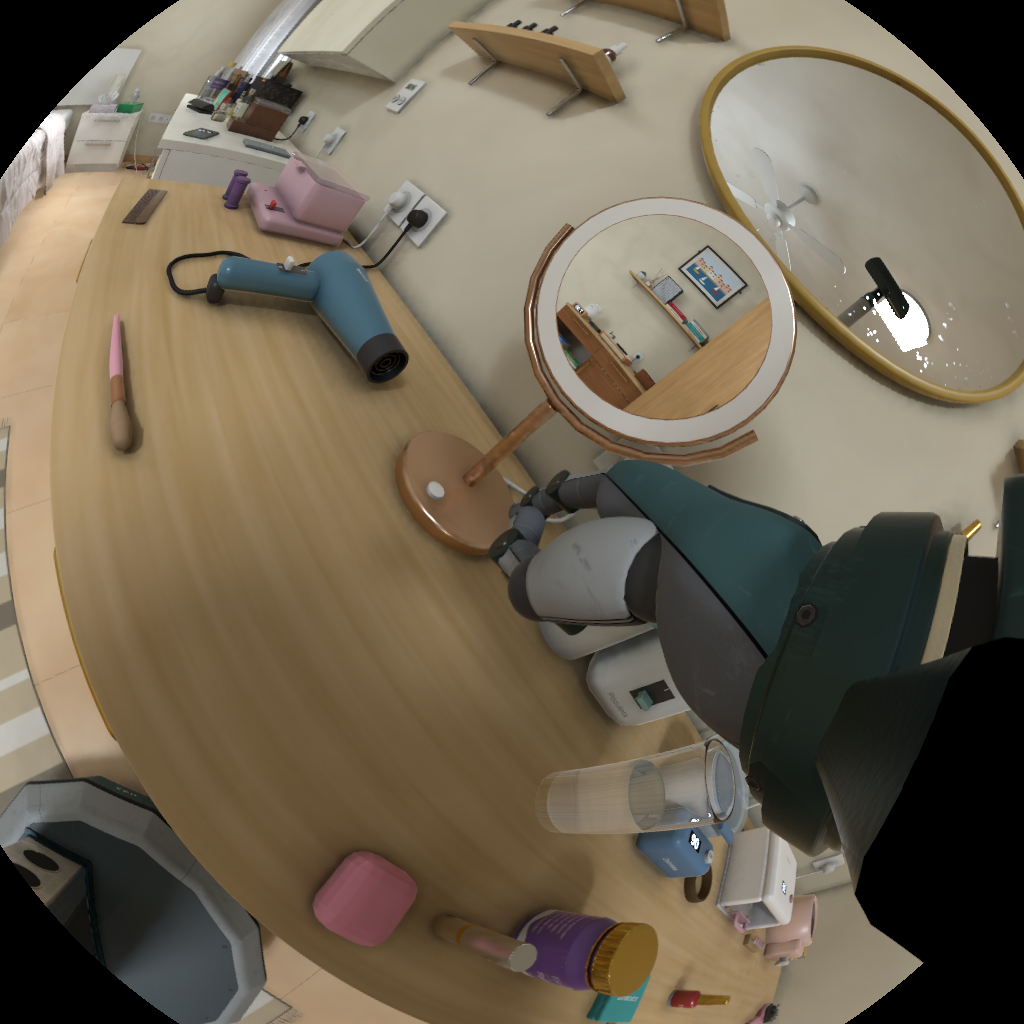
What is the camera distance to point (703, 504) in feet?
0.251

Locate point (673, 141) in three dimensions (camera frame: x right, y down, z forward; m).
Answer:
(0.229, -0.525, 0.293)

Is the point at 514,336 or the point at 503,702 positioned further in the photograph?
the point at 514,336

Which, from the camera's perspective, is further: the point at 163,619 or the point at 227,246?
the point at 227,246

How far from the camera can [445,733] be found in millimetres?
233

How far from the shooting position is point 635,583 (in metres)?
0.081

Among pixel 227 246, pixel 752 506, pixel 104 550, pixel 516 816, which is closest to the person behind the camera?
pixel 752 506

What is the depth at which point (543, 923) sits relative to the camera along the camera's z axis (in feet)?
0.480

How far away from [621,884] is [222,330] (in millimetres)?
695

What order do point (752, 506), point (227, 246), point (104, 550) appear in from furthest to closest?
point (227, 246) → point (104, 550) → point (752, 506)

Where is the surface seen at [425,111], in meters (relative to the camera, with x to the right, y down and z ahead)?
(-0.188, -0.870, 0.438)

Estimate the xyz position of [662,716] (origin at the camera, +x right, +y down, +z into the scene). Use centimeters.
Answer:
(15.3, 20.8, 31.3)

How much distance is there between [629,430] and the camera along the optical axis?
276 millimetres

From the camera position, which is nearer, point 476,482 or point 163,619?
point 163,619

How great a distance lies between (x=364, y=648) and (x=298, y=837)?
0.458ft

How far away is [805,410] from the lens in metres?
0.334

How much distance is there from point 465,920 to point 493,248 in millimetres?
773

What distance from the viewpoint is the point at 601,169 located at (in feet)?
1.177

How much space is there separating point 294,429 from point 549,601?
0.287 meters

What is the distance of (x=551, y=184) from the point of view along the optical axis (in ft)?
1.312

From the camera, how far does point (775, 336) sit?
0.199m

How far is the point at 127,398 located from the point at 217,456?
0.336 feet

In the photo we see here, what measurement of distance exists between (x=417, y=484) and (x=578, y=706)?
276 millimetres
